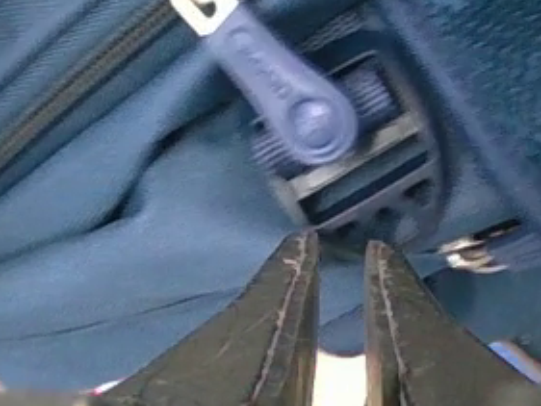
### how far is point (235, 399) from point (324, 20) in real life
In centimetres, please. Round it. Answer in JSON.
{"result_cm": 9}

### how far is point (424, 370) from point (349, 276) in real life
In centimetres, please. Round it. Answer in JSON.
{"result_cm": 9}

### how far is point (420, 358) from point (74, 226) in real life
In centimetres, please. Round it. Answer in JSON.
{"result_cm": 11}

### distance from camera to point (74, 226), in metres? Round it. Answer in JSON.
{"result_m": 0.18}

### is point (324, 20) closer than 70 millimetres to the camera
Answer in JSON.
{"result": false}

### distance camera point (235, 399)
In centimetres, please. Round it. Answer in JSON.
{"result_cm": 8}

